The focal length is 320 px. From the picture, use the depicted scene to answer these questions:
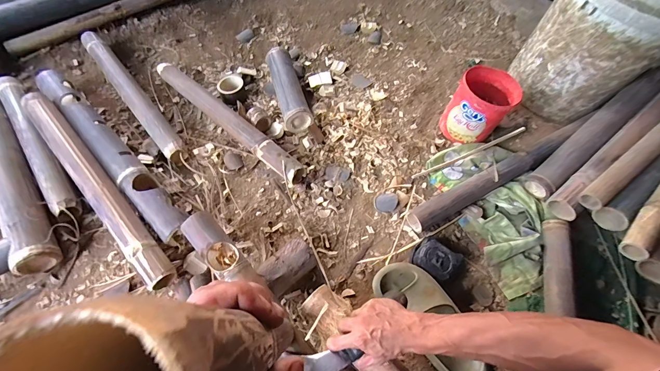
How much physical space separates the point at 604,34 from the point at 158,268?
1.024m

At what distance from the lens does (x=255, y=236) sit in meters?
0.692

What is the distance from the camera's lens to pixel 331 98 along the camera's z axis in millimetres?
903

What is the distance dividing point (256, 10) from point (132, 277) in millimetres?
954

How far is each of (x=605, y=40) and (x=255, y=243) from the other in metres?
0.872

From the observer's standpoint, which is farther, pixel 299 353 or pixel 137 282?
pixel 137 282

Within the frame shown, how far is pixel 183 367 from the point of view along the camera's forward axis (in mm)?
57

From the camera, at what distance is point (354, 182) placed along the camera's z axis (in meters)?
0.783

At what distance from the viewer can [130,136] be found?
828 millimetres

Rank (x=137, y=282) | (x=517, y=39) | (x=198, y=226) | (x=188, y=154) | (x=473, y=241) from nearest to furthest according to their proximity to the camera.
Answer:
1. (x=198, y=226)
2. (x=137, y=282)
3. (x=473, y=241)
4. (x=188, y=154)
5. (x=517, y=39)

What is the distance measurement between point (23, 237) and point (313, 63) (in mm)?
816

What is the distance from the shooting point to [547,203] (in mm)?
704

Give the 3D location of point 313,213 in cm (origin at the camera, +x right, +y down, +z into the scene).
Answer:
(-3.8, 6.5, 73.6)

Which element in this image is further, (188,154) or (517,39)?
(517,39)

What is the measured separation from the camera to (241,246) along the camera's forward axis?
66.8 cm

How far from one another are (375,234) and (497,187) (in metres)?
0.292

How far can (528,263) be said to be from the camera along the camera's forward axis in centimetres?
66.9

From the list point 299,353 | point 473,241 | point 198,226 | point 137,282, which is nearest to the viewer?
point 299,353

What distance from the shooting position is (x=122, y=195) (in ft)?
2.201

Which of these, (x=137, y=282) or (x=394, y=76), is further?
(x=394, y=76)

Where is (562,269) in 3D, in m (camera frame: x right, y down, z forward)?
(0.454, 0.165, 0.617)

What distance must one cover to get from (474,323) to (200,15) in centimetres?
120.7

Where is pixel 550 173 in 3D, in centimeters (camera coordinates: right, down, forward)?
(48.0, -2.7, 68.8)
